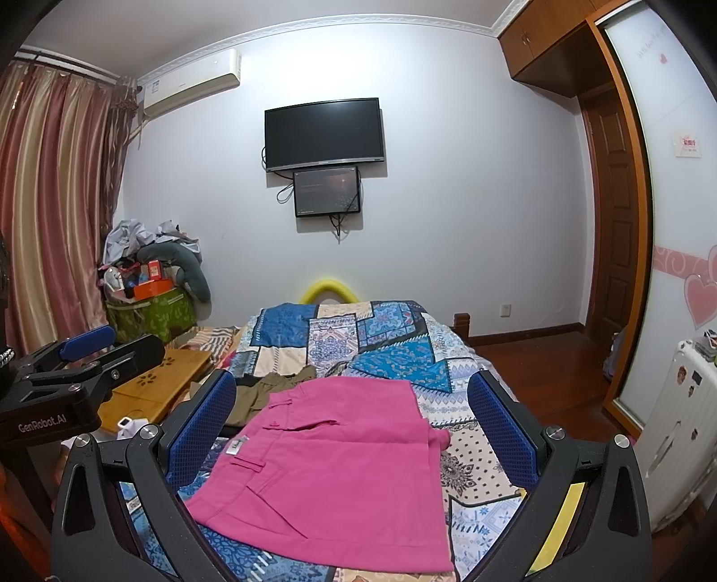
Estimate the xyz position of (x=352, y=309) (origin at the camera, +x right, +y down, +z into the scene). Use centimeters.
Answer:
(0.8, 4.5, 103.4)

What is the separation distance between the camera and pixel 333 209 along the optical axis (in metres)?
1.595

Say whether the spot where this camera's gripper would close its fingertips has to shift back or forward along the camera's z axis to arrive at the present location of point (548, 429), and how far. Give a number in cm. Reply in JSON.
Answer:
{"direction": "back", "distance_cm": 6.3}

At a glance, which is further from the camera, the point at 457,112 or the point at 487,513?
the point at 457,112

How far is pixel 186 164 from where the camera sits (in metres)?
1.587

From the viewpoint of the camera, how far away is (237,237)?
5.670 feet

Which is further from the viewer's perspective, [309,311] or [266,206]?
[266,206]

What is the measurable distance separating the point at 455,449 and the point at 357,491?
0.239 metres

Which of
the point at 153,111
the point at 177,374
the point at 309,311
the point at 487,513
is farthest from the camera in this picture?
the point at 153,111

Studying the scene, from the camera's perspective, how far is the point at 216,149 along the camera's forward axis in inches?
61.58

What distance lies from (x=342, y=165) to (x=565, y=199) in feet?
5.661

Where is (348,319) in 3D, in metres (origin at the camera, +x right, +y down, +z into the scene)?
(-0.008, 0.081, 1.001)

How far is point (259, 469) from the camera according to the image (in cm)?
30.6

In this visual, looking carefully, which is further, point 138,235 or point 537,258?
point 537,258

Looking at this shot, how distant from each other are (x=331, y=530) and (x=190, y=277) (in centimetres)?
182.8

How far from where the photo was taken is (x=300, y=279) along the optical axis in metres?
1.793

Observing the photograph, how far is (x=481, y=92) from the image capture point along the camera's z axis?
1.394m

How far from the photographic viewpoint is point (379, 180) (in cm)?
161.1

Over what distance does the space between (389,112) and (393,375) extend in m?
1.626

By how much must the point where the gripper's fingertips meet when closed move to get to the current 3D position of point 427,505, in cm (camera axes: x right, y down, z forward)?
(9.5, 22.2, 13.3)

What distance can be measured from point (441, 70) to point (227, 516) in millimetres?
2295

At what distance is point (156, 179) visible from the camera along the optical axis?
1608 mm

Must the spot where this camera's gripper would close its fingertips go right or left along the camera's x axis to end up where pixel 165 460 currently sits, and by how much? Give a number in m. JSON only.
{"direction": "left", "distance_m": 0.058}

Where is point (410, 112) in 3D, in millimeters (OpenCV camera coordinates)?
(389, -1199, 1476)

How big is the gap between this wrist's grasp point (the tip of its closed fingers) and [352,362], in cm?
53.5

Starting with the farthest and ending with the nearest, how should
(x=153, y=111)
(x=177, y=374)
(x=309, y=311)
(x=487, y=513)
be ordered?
1. (x=153, y=111)
2. (x=309, y=311)
3. (x=177, y=374)
4. (x=487, y=513)

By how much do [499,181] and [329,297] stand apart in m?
1.423
